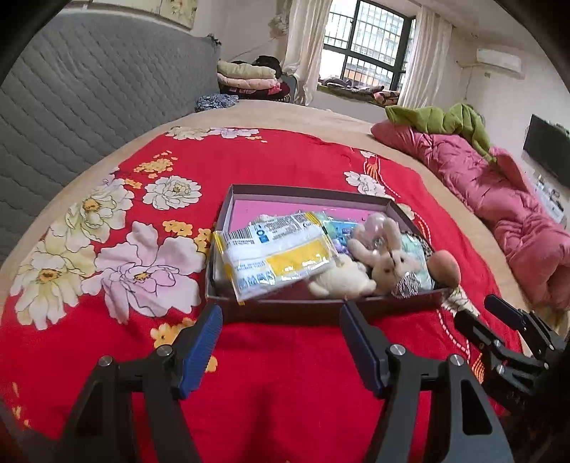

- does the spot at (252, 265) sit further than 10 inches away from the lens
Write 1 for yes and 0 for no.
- 0
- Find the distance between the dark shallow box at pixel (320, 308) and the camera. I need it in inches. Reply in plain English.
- The camera sees the dark shallow box at pixel (320, 308) at a depth of 7.5 inches.
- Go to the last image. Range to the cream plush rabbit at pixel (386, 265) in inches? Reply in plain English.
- The estimated depth of the cream plush rabbit at pixel (386, 265) from the camera is 7.9 inches.
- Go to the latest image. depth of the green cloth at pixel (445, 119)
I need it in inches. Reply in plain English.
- From the lens, the green cloth at pixel (445, 119) is about 29.2 inches away.
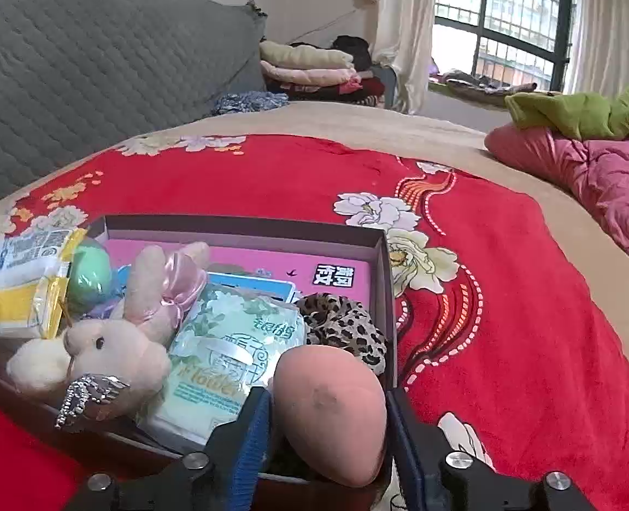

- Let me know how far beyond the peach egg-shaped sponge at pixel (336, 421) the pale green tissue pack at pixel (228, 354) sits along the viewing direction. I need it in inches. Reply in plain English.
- The additional distance from the camera to the pale green tissue pack at pixel (228, 354), beyond the peach egg-shaped sponge at pixel (336, 421), is 1.3 inches.
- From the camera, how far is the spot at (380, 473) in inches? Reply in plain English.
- The spot at (380, 473) is at a depth of 3.7 inches.
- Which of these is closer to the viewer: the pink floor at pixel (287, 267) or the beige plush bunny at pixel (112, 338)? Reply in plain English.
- Of the pink floor at pixel (287, 267) and the beige plush bunny at pixel (112, 338), the camera is closer to the beige plush bunny.
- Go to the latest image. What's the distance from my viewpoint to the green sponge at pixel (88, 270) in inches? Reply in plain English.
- As far as I can tell, the green sponge at pixel (88, 270) is 6.9 inches from the camera.
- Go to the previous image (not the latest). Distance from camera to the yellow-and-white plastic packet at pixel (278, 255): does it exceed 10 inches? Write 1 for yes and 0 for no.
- 0
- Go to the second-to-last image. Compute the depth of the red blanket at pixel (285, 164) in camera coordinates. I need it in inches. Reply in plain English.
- The distance between the lens and the red blanket at pixel (285, 164) is 18.8 inches.
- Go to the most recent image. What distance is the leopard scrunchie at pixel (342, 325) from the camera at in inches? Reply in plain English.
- The image puts the leopard scrunchie at pixel (342, 325) at a depth of 6.5 inches.
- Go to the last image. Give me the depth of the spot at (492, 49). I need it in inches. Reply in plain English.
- The estimated depth of the spot at (492, 49) from the camera is 104.3 inches.
